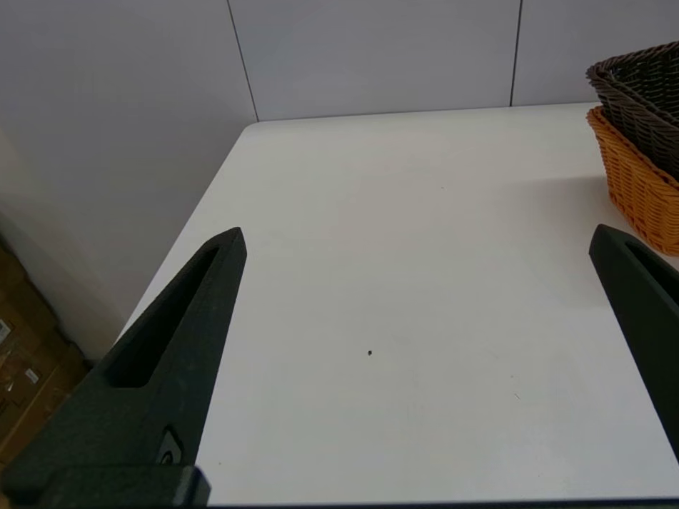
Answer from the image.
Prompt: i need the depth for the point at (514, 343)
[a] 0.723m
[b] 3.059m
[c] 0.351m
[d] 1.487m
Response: c

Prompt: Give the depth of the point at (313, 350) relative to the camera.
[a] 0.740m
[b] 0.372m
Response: b

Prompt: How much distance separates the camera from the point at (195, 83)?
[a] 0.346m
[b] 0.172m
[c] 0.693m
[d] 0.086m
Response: c

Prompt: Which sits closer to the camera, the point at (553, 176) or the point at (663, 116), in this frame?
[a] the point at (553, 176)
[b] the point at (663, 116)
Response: b

